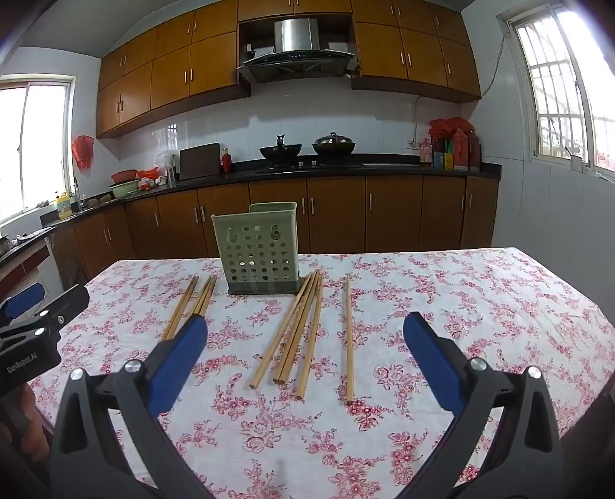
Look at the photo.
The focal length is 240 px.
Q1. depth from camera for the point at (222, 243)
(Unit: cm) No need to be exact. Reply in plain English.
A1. The point at (222, 243) lies at roughly 36 cm from the camera.

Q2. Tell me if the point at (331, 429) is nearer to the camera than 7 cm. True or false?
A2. false

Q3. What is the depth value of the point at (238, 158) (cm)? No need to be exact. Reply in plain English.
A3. The distance between the lens and the point at (238, 158) is 190 cm.

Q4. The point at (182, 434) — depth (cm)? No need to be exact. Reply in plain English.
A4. Looking through the camera, the point at (182, 434) is about 15 cm away.

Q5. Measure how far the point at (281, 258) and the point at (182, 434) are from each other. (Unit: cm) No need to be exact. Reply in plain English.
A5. As the crow flies, the point at (281, 258) to the point at (182, 434) is 28 cm.

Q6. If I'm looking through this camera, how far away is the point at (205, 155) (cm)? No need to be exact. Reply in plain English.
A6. Seen from the camera, the point at (205, 155) lies at a depth of 185 cm.

